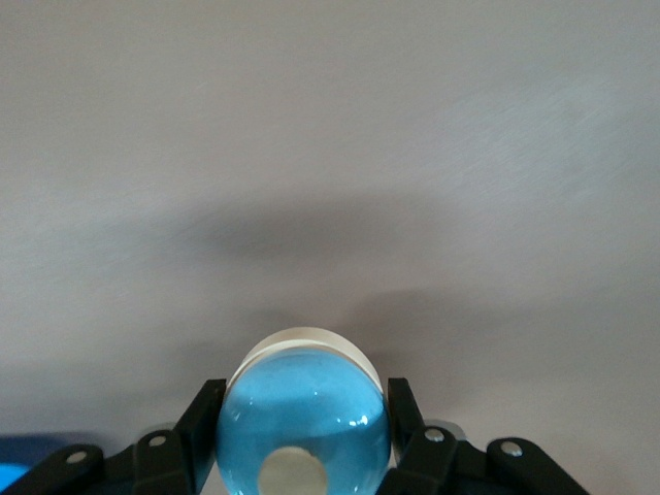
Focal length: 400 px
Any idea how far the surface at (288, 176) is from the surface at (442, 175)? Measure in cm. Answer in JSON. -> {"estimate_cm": 7.4}
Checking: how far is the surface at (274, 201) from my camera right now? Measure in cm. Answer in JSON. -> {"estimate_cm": 19.8}
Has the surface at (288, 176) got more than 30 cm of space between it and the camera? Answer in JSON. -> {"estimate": false}
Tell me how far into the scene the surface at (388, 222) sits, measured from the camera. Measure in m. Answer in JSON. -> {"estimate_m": 0.192}
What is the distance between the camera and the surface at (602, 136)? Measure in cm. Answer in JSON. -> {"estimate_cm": 17.4}
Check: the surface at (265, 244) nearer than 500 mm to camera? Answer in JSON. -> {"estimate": true}
